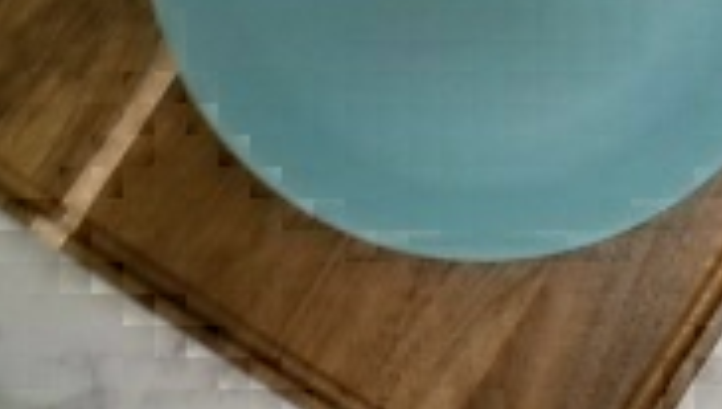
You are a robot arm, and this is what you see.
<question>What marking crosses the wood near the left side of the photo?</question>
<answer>A lighter-coloured stripe</answer>
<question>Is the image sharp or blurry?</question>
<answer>Blurry, with blocky compression artifacts</answer>
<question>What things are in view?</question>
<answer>A blue-green round dish, a wooden board, and a pale surface</answer>
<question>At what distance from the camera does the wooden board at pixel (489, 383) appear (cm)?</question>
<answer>~47.0 centimeters.</answer>
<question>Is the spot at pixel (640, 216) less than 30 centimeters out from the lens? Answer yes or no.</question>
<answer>No.</answer>
